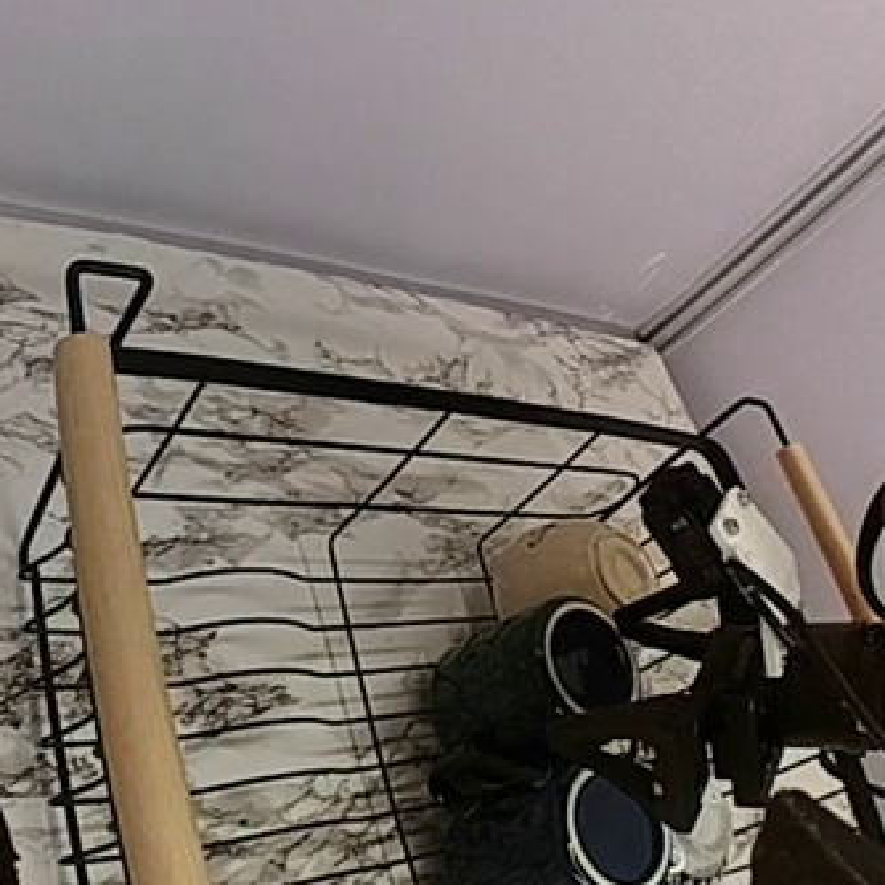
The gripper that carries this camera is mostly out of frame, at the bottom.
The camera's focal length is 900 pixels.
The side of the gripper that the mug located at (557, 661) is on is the right.
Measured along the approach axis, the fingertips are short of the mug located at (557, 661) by 27.6 centimeters.
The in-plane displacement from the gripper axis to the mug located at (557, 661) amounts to 9.3 centimeters to the right and 21.7 centimeters down.
